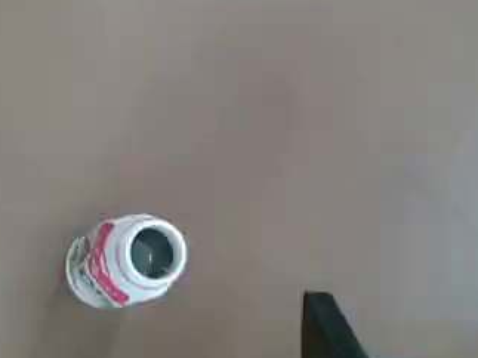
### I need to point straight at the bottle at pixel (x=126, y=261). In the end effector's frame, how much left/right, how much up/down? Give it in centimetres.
1.9 centimetres to the left / 5.2 centimetres down

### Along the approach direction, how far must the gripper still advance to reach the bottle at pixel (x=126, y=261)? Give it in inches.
6.3 inches

